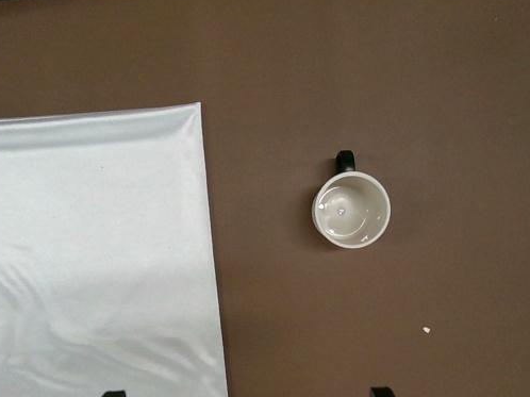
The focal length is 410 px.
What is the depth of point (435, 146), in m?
0.595
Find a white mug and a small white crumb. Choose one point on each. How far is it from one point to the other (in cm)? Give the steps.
White mug: at (351, 211), depth: about 59.4 cm
Small white crumb: at (425, 329), depth: about 61.3 cm
Offset in the image plane: about 20.8 cm
Depth offset = 61.3 - 59.4 = 1.9 cm
Distance = sqrt(offset in the image plane^2 + depth offset^2) = sqrt(20.8^2 + 1.9^2) = 20.9 cm
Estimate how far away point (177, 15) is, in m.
0.577
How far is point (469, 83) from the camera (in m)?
0.589
